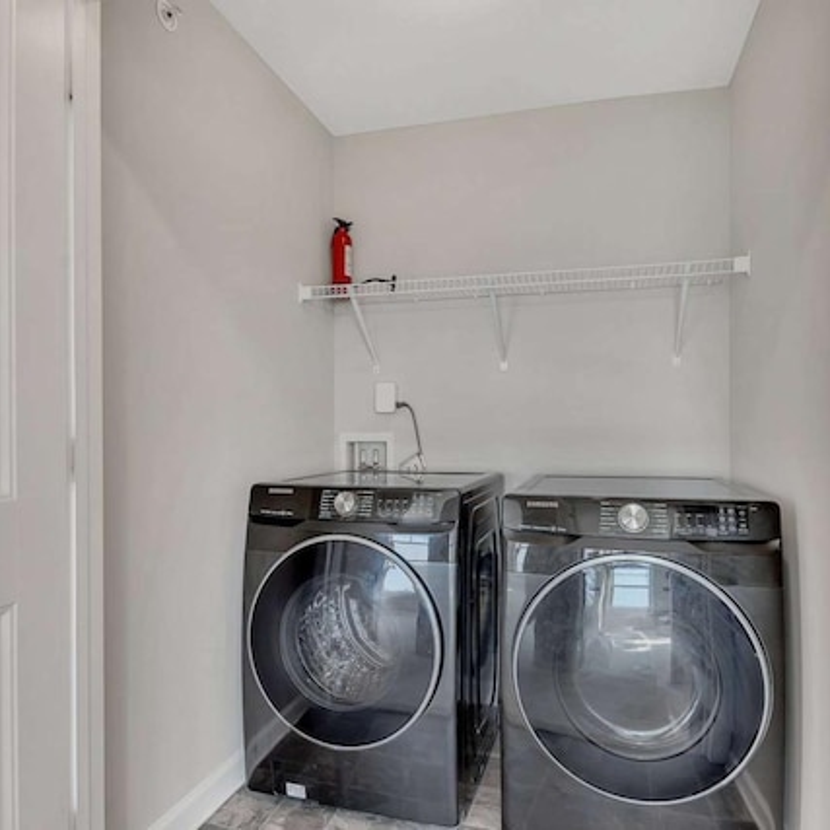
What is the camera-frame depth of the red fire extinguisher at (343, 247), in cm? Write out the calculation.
Edge pixels: (341, 218), (341, 286)
Real size across the line of sight ≈ 29.2 cm
Size in the image = 286 - 218 = 68 px
Focal length ≈ 540 px
Distance = focal length × real size / size in the image = 540 × 29.2 / 68 = 231.9 cm
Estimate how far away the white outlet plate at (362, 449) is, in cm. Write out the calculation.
Edge pixels: (337, 451), (394, 451)
Real size across the line of sight ≈ 25.7 cm
Size in the image = 394 - 337 = 57 px
Distance = focal length × real size / size in the image = 540 × 25.7 / 57 = 243.5 cm
